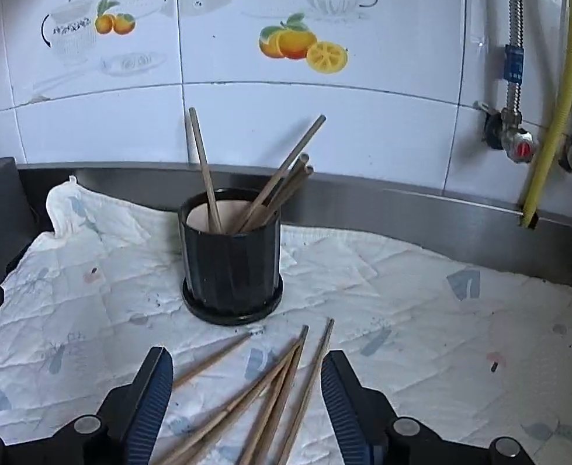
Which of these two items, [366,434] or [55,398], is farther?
[55,398]

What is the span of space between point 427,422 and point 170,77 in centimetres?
47.4

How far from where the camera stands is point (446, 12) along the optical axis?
315 millimetres

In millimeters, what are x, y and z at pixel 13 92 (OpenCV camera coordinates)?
(-448, -252, 442)

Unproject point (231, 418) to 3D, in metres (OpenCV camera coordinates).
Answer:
(-0.042, 0.154, 0.266)

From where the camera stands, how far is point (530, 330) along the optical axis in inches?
13.64

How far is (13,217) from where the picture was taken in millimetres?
424

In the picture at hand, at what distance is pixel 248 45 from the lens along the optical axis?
37.7 centimetres

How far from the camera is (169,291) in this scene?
40.5 cm

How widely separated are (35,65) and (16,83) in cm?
5.9

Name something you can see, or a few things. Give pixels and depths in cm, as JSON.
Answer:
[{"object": "loose chopsticks", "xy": [263, 438], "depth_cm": 25.2}]

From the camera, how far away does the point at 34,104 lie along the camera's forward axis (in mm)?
451

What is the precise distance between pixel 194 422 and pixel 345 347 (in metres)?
0.164

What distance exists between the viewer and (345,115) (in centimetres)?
40.2

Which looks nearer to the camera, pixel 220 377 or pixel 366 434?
pixel 366 434

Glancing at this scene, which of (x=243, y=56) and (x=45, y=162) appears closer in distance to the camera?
(x=243, y=56)

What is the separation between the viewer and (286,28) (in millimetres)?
360

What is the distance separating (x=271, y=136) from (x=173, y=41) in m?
0.175
